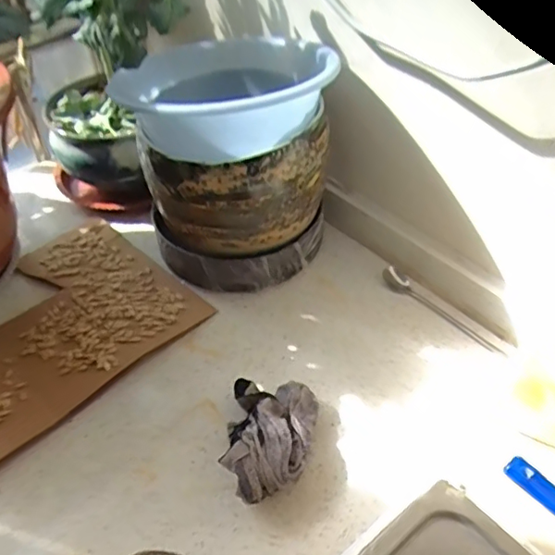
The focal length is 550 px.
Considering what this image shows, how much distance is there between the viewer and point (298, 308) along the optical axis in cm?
63.6

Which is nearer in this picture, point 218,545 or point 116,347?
point 218,545

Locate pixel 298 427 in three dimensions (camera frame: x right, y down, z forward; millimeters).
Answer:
(19, 134, 492)

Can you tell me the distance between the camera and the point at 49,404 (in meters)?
0.545

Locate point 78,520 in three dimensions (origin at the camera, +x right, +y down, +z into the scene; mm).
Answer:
(-171, 208, 472)

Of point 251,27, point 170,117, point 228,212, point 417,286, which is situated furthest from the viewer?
point 251,27

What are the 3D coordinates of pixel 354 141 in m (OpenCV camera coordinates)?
(0.094, -0.167, 0.673)

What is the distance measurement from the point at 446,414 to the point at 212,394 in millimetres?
231

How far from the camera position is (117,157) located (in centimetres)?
70.1

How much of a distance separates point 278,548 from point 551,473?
248 mm

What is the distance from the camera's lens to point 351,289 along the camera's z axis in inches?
25.54

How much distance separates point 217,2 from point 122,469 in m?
0.602

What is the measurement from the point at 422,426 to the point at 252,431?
169mm

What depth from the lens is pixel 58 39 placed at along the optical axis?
901mm

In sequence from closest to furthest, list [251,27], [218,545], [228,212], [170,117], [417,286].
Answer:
[218,545]
[170,117]
[228,212]
[417,286]
[251,27]

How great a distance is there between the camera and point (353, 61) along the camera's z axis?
615 millimetres

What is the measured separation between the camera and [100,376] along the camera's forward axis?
562mm

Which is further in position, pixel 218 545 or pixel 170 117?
pixel 170 117

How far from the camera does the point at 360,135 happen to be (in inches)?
26.24

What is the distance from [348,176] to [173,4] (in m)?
0.279

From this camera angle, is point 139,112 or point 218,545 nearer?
point 218,545

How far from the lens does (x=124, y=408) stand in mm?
548

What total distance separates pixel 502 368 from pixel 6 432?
49.3 cm
